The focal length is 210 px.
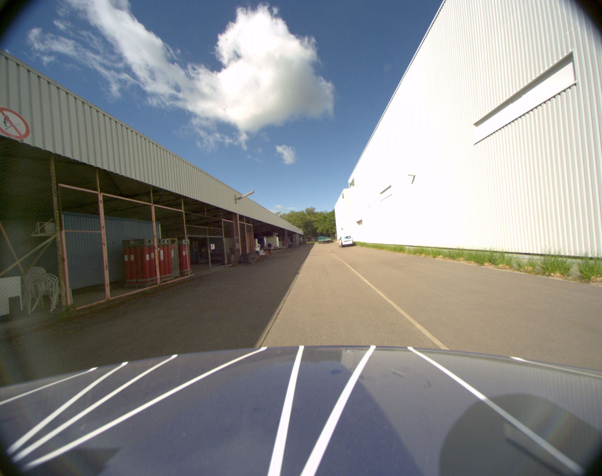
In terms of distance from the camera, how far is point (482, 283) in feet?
20.3

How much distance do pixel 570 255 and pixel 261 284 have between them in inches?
422

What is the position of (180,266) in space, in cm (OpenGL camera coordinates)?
(-595, -130, -1032)

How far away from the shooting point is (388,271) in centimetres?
937

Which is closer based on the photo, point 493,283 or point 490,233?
point 493,283

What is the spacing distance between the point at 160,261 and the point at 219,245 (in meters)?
8.98

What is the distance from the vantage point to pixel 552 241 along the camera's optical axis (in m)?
7.51

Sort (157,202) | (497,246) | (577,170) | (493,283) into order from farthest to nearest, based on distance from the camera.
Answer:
(157,202)
(497,246)
(577,170)
(493,283)

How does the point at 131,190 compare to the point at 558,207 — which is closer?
the point at 558,207

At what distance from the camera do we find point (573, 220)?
685cm

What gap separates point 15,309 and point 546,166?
16055 millimetres

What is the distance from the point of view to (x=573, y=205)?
22.5 ft

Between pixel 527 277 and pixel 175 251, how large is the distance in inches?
512

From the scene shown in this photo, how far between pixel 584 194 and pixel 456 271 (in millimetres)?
4141

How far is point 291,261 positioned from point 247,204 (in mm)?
6651

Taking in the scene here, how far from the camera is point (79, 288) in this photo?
715cm

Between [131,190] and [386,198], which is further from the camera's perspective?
[386,198]

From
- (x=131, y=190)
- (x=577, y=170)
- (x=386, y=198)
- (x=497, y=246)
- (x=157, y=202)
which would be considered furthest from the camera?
(x=386, y=198)

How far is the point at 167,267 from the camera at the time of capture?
357 inches

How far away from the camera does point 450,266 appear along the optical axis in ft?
29.6

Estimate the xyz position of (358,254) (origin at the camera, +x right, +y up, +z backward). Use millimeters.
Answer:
(5135, -1276, -19106)

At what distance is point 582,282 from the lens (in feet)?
15.3

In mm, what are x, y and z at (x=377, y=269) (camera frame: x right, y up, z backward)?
(3617, -1423, -10195)
